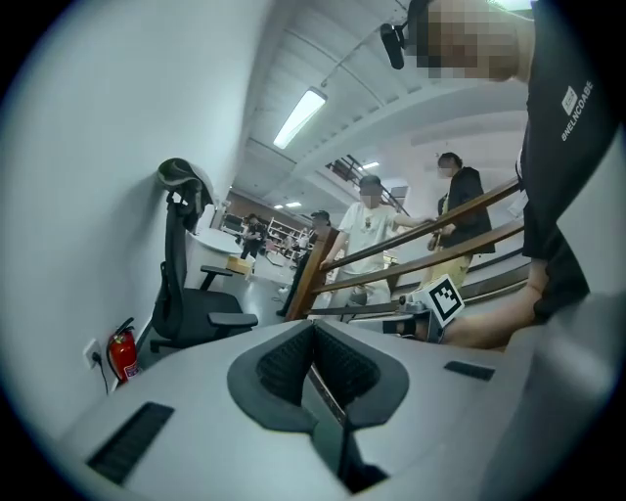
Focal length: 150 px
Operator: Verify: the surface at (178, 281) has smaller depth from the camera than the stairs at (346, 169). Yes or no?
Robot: yes
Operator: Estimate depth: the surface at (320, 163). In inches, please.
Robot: Looking through the camera, the surface at (320, 163) is about 95.9 in away.
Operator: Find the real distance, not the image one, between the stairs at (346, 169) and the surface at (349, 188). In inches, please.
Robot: The distance of the stairs at (346, 169) from the surface at (349, 188) is about 30.6 in.
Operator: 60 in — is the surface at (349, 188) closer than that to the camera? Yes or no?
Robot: no
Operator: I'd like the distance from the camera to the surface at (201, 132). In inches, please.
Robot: Looking through the camera, the surface at (201, 132) is about 27.9 in away.
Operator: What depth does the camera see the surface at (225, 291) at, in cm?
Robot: In this image, the depth of the surface at (225, 291) is roughly 210.1 cm.
